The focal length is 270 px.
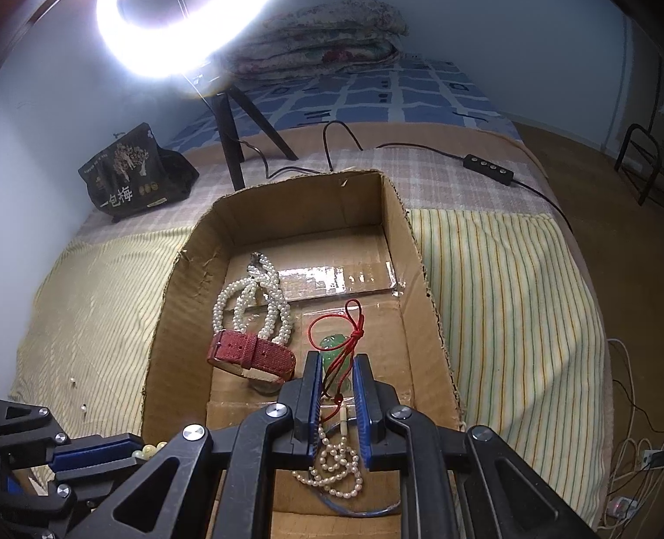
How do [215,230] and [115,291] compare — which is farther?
[115,291]

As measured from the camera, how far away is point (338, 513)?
0.382 feet

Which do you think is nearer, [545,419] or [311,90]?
[545,419]

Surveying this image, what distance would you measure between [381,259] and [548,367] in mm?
169

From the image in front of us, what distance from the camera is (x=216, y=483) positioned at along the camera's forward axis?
0.182 ft

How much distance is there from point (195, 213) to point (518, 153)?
514 millimetres

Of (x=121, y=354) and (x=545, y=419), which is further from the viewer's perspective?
(x=121, y=354)

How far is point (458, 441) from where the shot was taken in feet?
0.210

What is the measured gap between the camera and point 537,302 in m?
0.178

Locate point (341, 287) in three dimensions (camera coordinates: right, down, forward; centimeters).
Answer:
(0.8, 1.5, 22.0)

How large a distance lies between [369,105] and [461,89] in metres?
0.363

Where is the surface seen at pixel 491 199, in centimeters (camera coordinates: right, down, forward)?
(18.5, -8.4, 26.6)

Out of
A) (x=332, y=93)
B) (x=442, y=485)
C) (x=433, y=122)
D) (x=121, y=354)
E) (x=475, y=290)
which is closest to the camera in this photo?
(x=442, y=485)

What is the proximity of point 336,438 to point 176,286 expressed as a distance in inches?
6.42

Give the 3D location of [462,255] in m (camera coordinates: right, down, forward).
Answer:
(0.116, -0.014, 0.221)

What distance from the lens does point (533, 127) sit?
43.10 inches

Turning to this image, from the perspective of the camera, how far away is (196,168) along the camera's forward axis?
0.453 m

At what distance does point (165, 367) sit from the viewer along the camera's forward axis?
0.152 metres

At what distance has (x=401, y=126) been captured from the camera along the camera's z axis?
16.12 inches

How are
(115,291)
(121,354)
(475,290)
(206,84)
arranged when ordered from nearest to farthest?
(475,290)
(121,354)
(206,84)
(115,291)

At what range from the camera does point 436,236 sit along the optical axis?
0.240m

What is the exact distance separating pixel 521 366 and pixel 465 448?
0.137m

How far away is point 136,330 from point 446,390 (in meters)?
0.307
